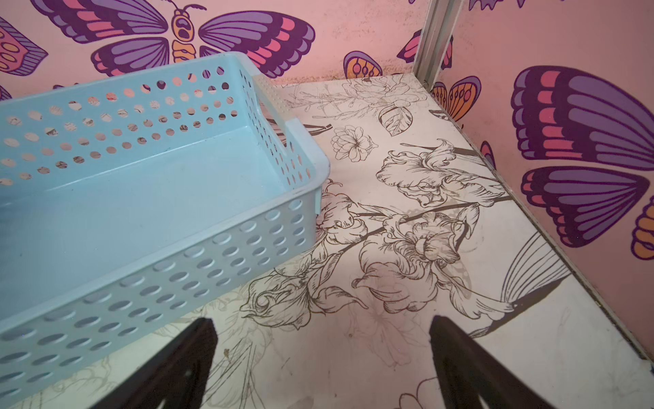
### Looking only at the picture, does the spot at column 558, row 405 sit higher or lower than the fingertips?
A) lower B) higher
A

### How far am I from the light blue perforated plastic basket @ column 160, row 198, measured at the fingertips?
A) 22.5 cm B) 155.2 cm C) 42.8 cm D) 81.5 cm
A

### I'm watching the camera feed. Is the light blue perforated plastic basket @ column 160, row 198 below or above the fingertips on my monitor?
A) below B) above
B

